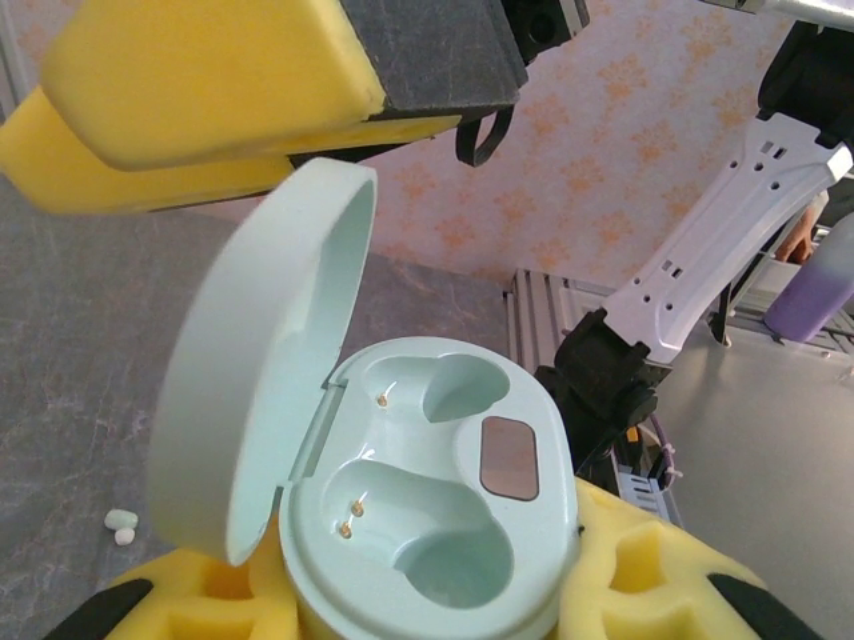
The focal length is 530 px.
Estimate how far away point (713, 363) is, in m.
0.696
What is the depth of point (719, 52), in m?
0.588
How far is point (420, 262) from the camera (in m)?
0.792
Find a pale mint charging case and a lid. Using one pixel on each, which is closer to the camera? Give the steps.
Pale mint charging case: pixel (410, 466), depth ≈ 7.3 cm
Lid: pixel (256, 352), depth ≈ 5.0 cm
Depths: 5.0 < 7.3
Closer: lid
